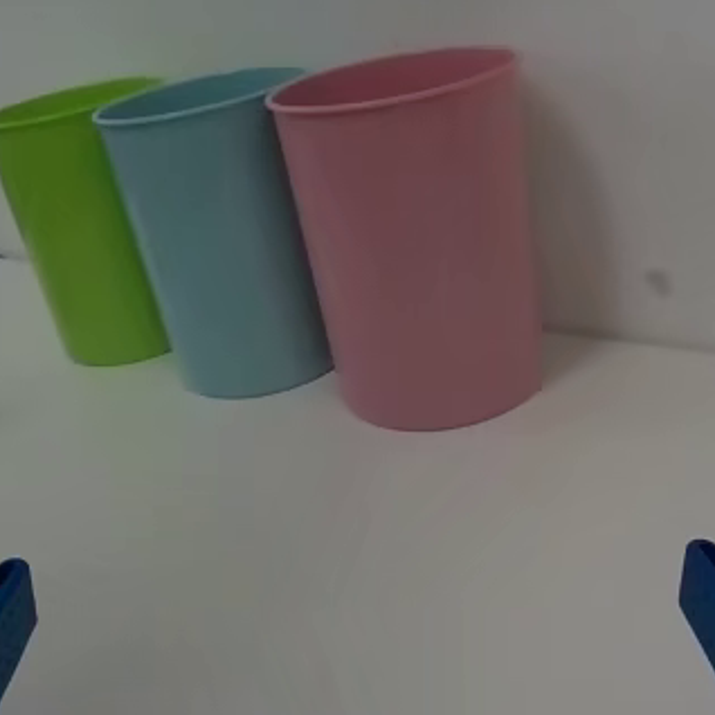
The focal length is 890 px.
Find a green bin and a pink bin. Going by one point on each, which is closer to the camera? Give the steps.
Green bin: at (52, 167), depth ≈ 68.3 cm
Pink bin: at (412, 207), depth ≈ 49.6 cm
Depths: 49.6 < 68.3
Closer: pink bin
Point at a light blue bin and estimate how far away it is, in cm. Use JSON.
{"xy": [205, 192], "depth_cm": 57.9}
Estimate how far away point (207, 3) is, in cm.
69.2
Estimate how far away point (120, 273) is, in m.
0.720
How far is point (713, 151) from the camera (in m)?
0.519
